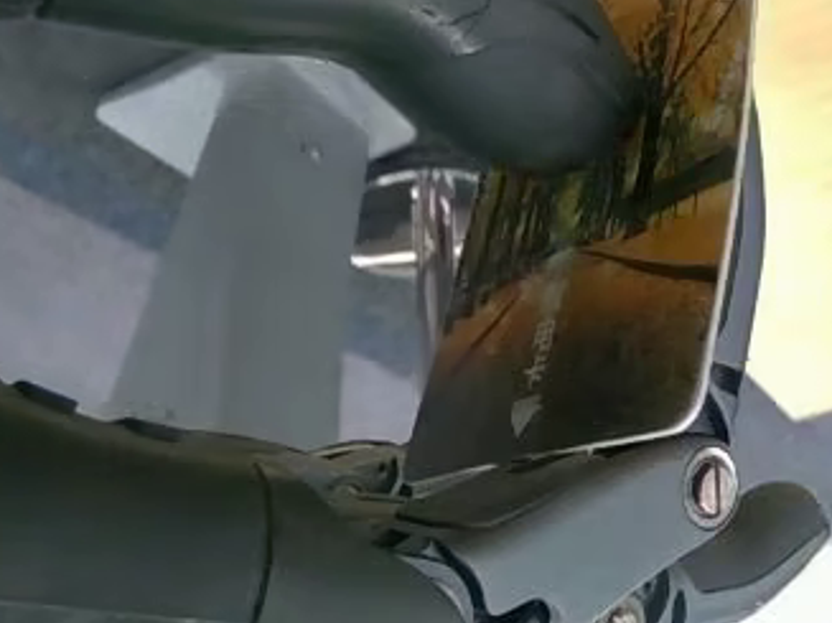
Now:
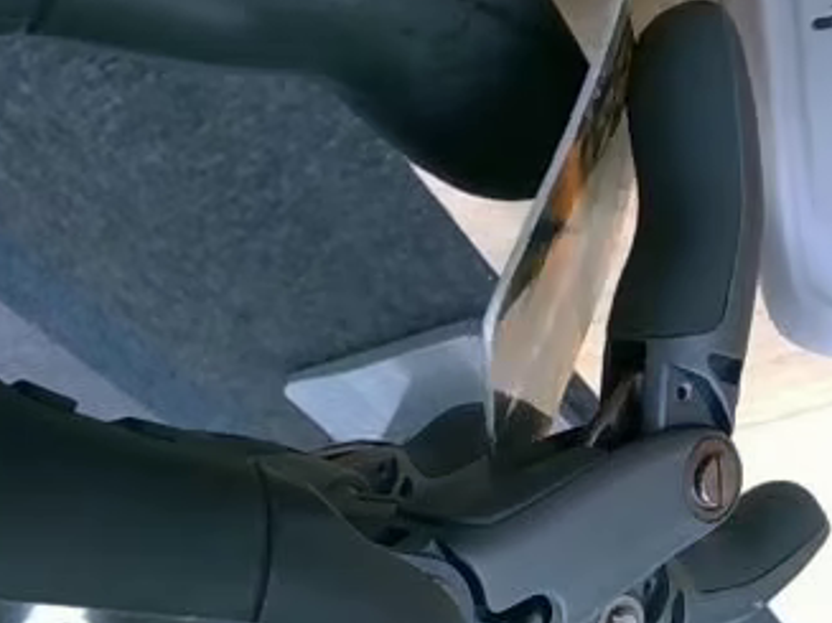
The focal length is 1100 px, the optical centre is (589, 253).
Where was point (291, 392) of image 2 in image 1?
[106, 117]
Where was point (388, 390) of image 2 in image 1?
[206, 101]
